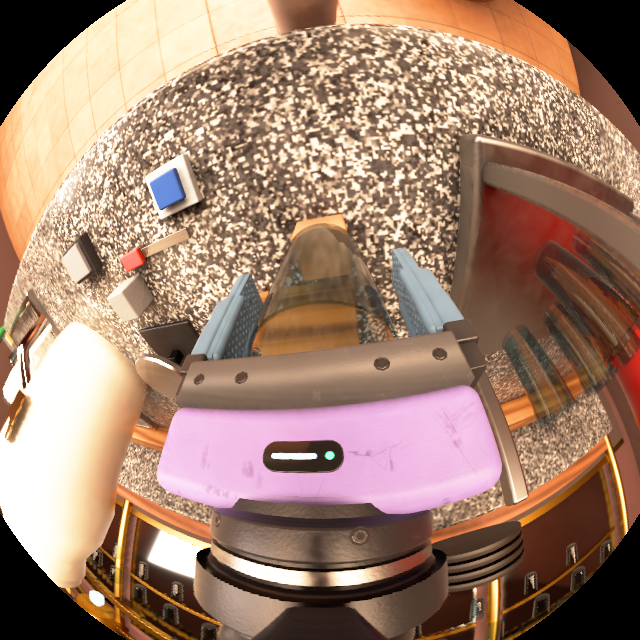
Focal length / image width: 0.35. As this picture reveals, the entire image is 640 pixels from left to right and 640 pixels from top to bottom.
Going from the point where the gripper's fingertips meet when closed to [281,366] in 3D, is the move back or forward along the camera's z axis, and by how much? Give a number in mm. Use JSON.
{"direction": "back", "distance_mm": 83}

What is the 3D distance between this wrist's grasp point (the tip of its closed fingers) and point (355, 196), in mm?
118

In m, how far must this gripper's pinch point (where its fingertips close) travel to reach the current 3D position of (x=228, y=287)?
0.180

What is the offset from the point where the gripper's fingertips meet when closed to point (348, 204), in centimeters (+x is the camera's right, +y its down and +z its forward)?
(2.8, -9.1, 6.2)

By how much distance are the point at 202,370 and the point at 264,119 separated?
0.225 m

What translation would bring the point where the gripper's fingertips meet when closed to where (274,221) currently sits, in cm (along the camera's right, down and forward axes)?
(-5.1, -7.8, 7.4)

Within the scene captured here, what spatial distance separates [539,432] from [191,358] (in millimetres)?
1125

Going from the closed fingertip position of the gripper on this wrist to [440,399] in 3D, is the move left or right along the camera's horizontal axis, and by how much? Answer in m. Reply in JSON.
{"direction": "right", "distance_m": 0.028}

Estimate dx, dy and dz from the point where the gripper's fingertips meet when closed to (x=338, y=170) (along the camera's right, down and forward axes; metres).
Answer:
(0.017, -0.119, 0.038)

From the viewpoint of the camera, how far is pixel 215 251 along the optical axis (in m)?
0.246

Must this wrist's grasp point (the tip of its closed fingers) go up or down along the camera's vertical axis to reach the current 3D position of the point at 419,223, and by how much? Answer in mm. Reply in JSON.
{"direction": "up", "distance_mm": 80}

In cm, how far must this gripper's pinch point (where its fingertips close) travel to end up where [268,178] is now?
13.3

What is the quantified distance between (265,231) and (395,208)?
14.5 centimetres

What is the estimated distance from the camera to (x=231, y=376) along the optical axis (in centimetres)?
6.8

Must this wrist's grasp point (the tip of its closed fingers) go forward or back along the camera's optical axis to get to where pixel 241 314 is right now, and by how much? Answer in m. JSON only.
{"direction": "back", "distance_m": 0.024}

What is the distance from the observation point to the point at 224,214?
216mm

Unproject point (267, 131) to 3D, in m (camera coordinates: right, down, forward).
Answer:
(-0.051, -0.182, 0.160)

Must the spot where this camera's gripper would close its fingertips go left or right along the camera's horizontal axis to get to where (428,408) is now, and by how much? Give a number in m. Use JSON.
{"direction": "right", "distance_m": 0.024}

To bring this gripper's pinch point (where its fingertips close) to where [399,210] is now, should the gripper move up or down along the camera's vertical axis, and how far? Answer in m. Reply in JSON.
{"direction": "up", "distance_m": 0.089}

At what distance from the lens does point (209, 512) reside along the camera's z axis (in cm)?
57.0
